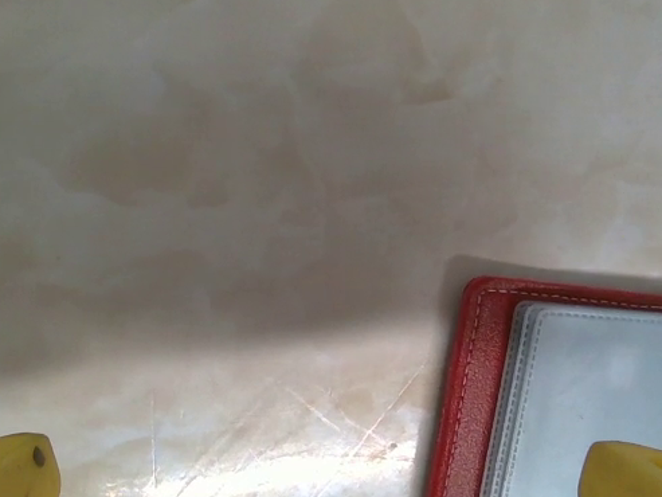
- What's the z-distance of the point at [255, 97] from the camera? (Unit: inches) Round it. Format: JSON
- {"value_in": 5}
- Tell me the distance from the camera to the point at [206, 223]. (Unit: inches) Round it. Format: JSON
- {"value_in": 5}
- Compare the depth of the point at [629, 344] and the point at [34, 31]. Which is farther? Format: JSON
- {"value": "point at [629, 344]"}
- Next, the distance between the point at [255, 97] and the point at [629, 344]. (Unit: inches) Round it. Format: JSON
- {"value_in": 4}
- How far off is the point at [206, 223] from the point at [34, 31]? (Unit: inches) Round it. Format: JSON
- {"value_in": 2}
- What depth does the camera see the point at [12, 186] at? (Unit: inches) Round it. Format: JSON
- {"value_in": 4}
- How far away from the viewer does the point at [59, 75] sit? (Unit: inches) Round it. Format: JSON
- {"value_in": 4}
